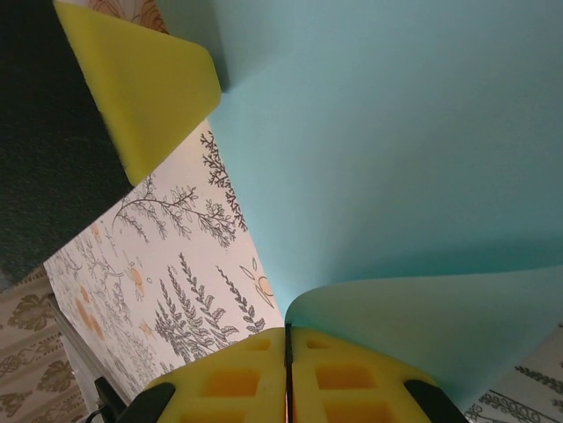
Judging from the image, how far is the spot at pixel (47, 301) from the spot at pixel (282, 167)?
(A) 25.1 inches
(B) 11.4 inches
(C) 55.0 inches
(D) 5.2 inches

(A)

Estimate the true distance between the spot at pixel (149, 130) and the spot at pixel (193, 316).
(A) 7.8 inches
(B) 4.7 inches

(B)

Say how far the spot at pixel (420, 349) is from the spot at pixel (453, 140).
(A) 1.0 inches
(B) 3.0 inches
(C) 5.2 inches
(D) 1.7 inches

(D)

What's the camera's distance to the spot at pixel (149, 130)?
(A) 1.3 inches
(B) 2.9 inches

(B)

